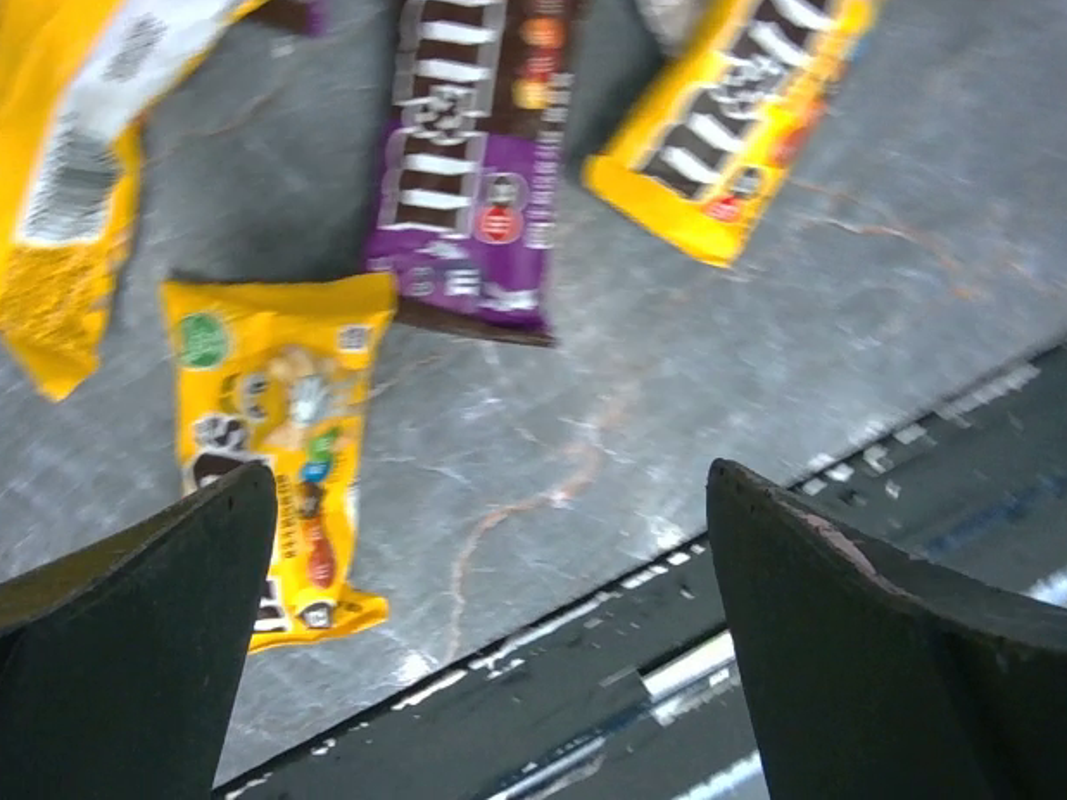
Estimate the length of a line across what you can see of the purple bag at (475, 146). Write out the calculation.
Physical size ≈ 4.9 cm
Opposite edges: (384, 136), (559, 157)
Size in pixels = √((559 - 384)² + (157 - 136)²) = 176 px
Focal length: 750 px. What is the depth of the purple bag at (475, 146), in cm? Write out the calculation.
Depth = focal length × physical size / size in pixels = 750 × 4.9 / 176 = 20.9 cm
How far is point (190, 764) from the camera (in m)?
0.11
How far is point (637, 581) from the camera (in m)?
0.29
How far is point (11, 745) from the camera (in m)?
0.07
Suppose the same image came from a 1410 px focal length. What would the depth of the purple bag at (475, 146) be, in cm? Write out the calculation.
Depth = focal length × physical size / size in pixels = 1410 × 4.9 / 176 = 39.3 cm
